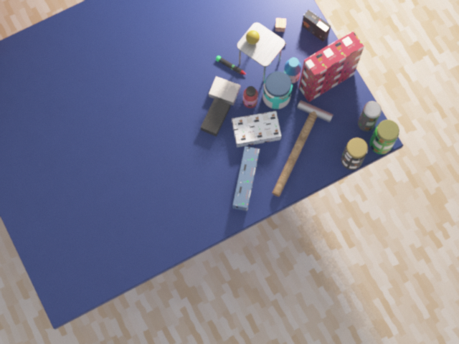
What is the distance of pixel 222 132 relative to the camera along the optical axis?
2.700 metres

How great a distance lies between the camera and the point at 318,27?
8.920 ft

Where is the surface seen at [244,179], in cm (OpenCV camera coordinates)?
(4.6, 2.3, 261.6)

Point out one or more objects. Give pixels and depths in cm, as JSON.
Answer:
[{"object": "bottle", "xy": [250, 97], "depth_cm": 264.8}, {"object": "box", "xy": [246, 178], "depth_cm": 261.7}]

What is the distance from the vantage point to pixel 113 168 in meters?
2.669

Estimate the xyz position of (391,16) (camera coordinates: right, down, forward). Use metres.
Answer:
(0.657, -0.631, 3.536)

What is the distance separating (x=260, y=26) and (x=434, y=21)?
116.5 cm

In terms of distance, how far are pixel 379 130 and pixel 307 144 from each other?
0.243 m

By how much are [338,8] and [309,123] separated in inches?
40.46

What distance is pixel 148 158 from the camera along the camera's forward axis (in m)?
2.678

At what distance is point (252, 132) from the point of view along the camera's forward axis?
2661 millimetres

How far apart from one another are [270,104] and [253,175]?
23.5 cm

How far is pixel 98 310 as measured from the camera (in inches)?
126.71

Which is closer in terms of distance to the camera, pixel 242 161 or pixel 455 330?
pixel 242 161

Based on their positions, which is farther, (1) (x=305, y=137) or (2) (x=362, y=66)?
(2) (x=362, y=66)

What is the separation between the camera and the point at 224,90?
270.7 centimetres

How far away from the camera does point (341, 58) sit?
8.302 ft

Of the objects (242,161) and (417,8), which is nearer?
(242,161)
